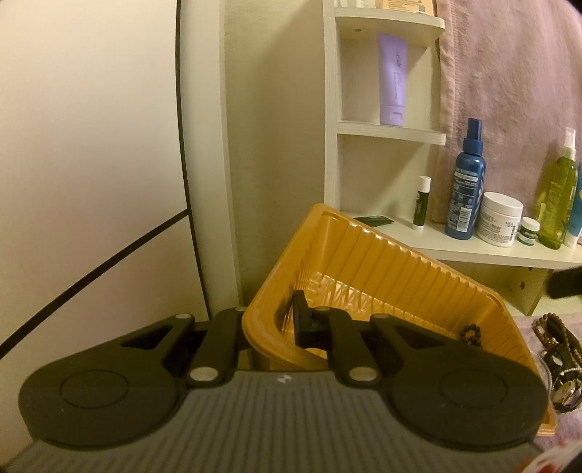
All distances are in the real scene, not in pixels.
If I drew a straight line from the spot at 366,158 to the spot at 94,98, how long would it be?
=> 13.7 in
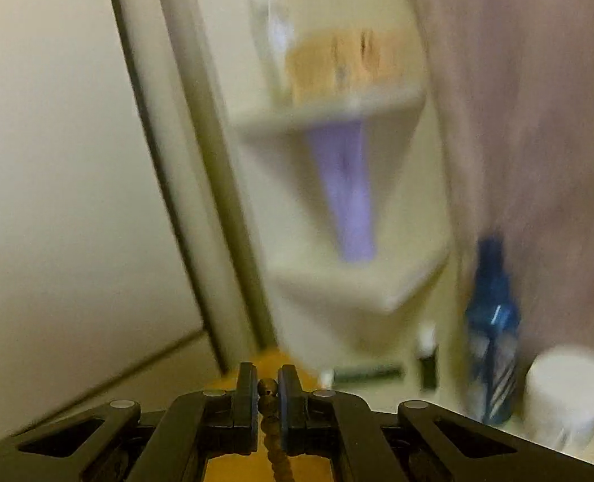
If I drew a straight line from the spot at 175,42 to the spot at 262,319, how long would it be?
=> 14.7 in
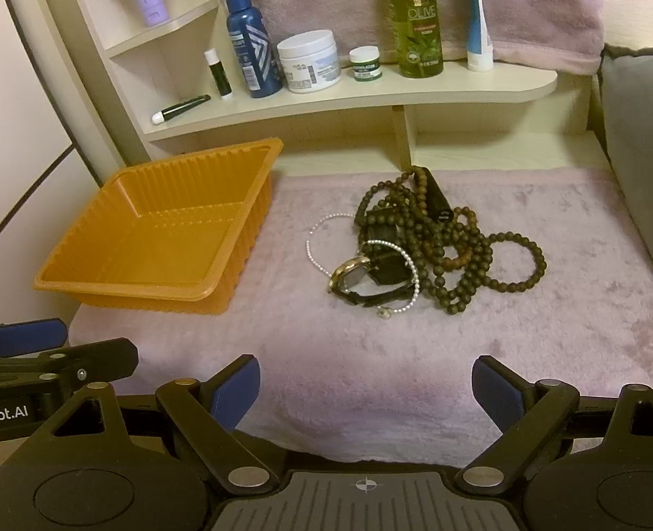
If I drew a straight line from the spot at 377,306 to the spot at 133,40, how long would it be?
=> 15.9 in
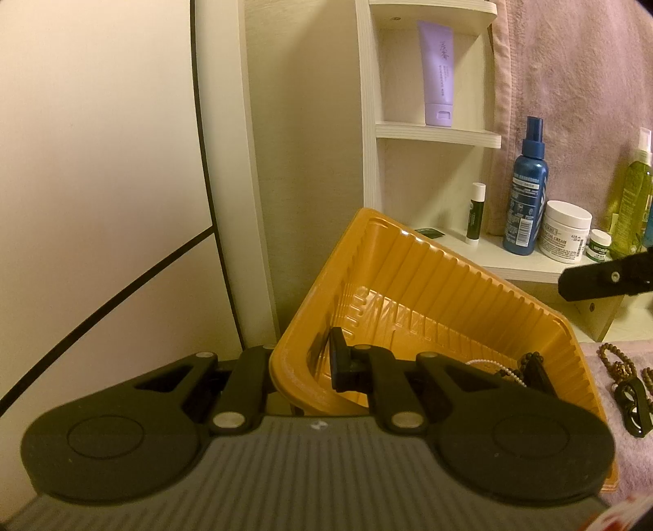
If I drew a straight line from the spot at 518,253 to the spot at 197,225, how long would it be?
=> 15.6 in
